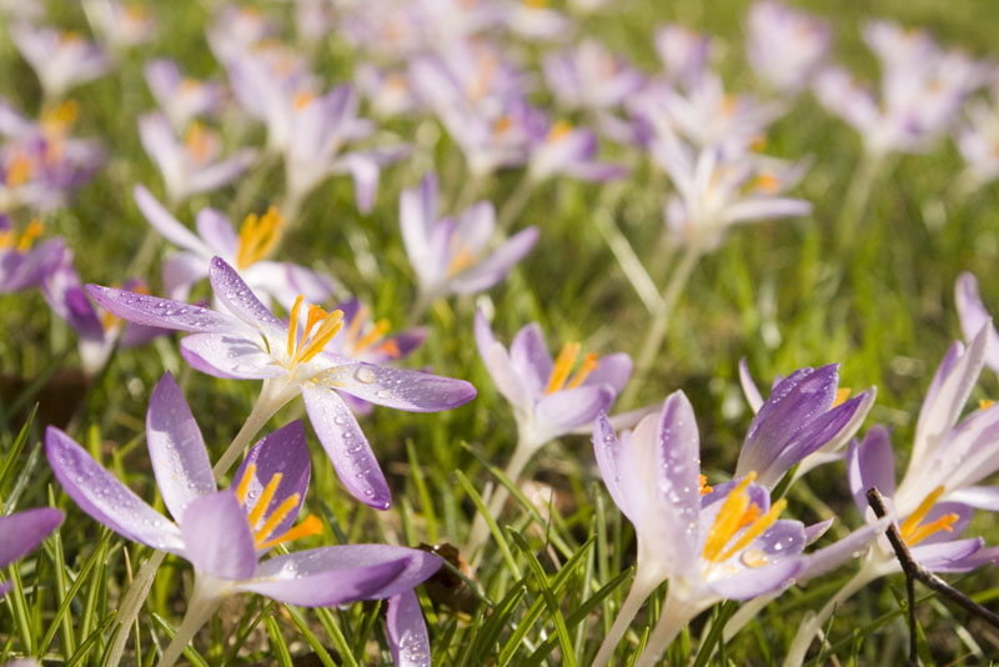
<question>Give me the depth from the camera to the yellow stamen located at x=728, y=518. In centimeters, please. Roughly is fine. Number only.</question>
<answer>26</answer>
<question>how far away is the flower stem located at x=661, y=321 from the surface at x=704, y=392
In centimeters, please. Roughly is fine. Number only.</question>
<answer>3</answer>
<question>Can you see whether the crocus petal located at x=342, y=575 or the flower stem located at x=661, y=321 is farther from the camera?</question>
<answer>flower stem</answer>
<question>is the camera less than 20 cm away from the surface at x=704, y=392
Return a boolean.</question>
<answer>false</answer>
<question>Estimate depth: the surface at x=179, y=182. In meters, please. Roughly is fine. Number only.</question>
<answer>0.46</answer>
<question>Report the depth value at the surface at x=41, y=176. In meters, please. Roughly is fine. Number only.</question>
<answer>0.45</answer>
